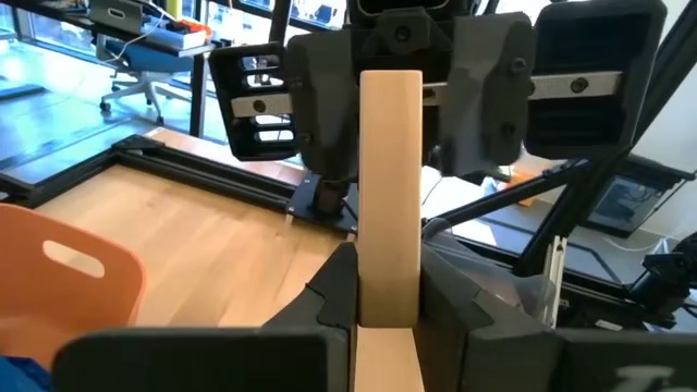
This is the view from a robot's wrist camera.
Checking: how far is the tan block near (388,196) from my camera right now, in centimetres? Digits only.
8.6
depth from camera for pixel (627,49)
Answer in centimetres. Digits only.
14.9
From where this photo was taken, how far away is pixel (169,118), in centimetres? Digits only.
282.2
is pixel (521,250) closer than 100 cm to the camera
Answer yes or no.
yes
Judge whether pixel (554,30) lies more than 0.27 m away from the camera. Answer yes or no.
no
